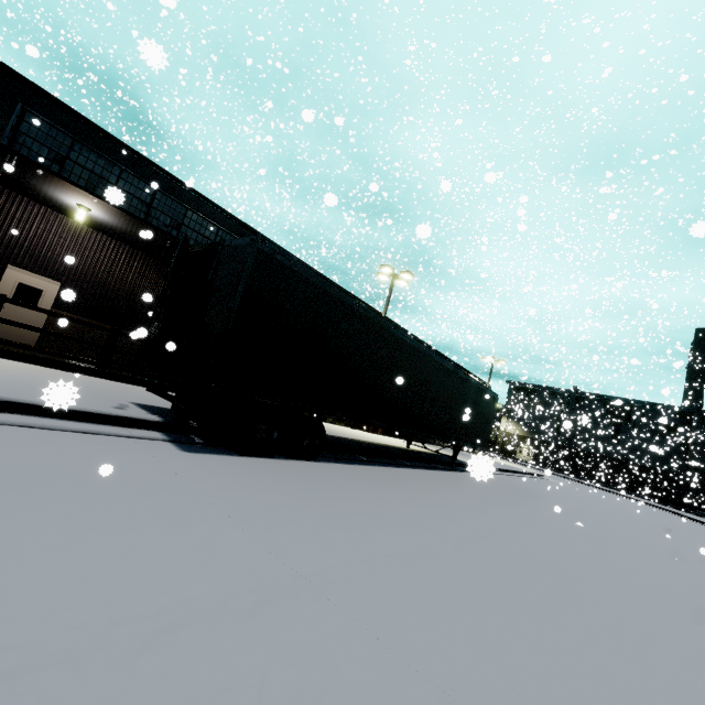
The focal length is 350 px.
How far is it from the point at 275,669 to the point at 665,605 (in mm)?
5672

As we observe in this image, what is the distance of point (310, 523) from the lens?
404 cm

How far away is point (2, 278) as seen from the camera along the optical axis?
39.8 ft

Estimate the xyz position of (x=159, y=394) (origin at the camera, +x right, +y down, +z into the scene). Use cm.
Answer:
(-387, 85, 706)

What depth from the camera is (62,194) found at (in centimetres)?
1099

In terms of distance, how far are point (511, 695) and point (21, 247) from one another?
17134 mm

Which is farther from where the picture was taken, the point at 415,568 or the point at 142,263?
the point at 142,263

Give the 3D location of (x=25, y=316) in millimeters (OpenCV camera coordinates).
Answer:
(-11727, -1285, 12656)

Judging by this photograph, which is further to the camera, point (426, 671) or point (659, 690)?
point (659, 690)

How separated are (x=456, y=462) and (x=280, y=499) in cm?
1305

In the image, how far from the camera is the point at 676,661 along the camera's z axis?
10.4 ft

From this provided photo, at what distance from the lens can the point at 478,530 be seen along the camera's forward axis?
233 inches

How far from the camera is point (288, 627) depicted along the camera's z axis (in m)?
2.19

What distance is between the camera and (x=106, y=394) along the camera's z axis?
746 centimetres

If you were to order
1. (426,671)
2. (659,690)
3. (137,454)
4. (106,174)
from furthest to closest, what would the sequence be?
(106,174) → (137,454) → (659,690) → (426,671)

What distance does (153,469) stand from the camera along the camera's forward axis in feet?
14.3

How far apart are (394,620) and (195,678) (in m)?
1.47

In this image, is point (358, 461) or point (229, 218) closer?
point (358, 461)

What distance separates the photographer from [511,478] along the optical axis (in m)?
19.1

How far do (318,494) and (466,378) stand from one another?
1029 centimetres

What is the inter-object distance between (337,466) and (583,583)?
16.1 feet

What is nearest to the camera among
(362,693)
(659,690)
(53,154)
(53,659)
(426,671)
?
(53,659)

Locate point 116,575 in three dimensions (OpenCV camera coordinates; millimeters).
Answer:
(-1482, 1399, 2211)
